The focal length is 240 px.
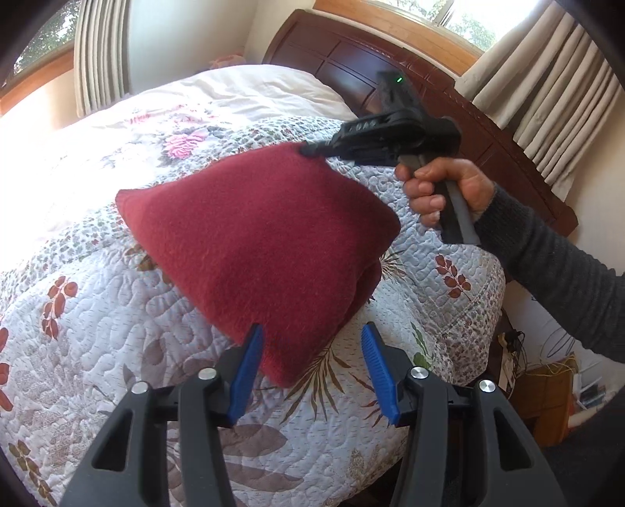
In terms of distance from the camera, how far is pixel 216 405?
6.4 centimetres

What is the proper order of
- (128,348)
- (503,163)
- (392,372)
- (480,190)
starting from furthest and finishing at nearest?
1. (503,163)
2. (480,190)
3. (128,348)
4. (392,372)

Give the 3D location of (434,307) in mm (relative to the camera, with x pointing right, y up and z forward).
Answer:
(236, -82, 420)

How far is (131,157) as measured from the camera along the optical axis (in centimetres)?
51.6

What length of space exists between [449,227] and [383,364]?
18.6 centimetres

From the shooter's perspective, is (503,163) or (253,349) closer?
(253,349)

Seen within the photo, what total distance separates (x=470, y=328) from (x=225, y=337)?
1.488ft

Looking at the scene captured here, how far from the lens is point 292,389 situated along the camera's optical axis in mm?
197

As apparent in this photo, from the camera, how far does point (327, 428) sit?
0.618 ft

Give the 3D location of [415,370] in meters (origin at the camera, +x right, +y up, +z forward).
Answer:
(0.038, -0.039, 0.077)

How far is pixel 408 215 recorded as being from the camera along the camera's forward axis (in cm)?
45.4

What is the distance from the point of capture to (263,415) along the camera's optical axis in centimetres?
17.4

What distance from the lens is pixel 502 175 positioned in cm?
65.9

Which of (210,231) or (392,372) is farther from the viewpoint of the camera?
(210,231)

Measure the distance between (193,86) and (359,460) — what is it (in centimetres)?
124.0

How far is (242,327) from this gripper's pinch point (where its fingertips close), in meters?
0.07

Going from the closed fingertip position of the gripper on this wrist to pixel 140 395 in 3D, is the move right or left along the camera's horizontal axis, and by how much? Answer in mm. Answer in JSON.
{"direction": "left", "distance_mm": 59}

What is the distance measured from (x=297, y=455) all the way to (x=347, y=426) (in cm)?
5.9

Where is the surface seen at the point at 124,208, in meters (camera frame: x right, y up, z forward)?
(-0.217, 0.066, 0.208)

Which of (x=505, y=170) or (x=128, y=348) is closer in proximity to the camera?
(x=128, y=348)

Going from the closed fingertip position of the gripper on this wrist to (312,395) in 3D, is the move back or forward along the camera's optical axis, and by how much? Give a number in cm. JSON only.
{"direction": "forward", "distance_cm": 7.0}

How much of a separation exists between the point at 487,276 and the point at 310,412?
0.49 metres

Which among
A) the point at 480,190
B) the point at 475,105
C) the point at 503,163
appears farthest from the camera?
the point at 503,163

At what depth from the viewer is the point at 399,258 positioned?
1.453 ft

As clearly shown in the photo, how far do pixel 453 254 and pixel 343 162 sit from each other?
0.30 meters

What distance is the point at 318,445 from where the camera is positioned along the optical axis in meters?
0.18

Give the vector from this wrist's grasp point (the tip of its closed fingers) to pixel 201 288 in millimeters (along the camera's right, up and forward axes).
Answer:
(-91, 16, 50)
